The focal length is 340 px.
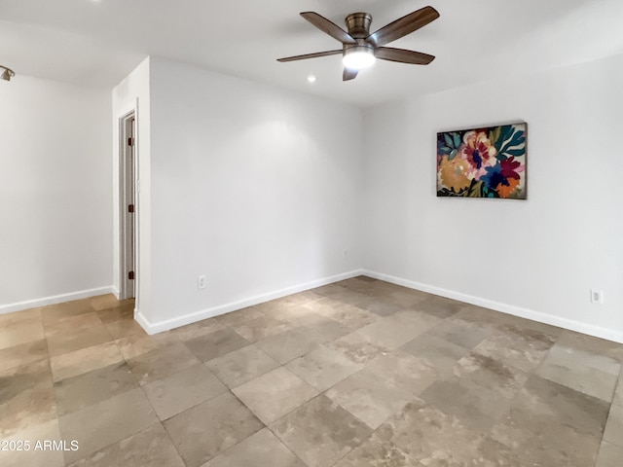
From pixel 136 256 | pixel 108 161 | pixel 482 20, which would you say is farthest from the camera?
pixel 108 161

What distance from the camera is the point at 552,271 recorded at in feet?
11.2

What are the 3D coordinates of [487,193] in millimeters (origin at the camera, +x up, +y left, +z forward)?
(449, -1952, 3773)

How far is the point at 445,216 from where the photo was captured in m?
4.23

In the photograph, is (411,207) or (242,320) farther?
(411,207)

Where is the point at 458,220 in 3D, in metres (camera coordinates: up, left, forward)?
(0.16, -1.78, 4.10)

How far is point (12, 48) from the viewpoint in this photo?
2818 mm

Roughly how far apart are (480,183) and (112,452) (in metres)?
3.95

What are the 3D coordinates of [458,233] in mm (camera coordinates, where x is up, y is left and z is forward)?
(6, -1777, 4121)

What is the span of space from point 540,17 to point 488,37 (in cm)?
36

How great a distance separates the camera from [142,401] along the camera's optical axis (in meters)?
2.16

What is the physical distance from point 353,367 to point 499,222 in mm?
2378

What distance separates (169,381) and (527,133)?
12.9 feet

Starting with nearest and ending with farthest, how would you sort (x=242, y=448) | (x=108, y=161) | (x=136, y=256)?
(x=242, y=448), (x=136, y=256), (x=108, y=161)

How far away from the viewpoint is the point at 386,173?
482 centimetres

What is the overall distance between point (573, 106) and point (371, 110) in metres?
2.44

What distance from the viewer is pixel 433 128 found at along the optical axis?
4242 mm

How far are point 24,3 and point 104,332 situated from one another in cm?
260

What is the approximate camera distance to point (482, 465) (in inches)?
66.2

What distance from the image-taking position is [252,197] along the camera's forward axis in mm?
3826

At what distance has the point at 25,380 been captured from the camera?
238 cm

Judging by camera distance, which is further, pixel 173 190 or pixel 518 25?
pixel 173 190
